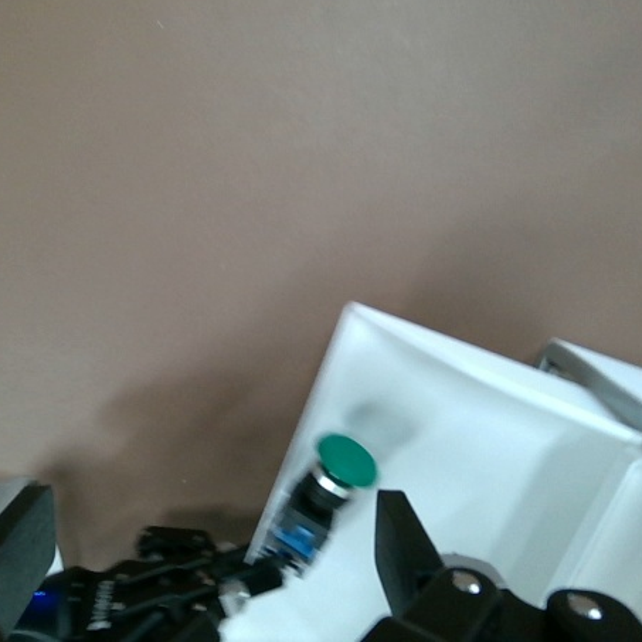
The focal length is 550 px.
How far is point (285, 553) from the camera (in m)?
0.330
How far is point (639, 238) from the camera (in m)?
0.343
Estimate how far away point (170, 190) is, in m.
0.388
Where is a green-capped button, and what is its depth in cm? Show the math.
Location: (345, 458)
Opposite edges: (321, 439), (371, 483)
Apparent size = sqrt((371 - 321)**2 + (483 - 439)**2) = 67 px
Real size ~ 3.8 cm
Depth = focal length * real size / apparent size = 550 * 3.8 / 67 = 31.2 cm
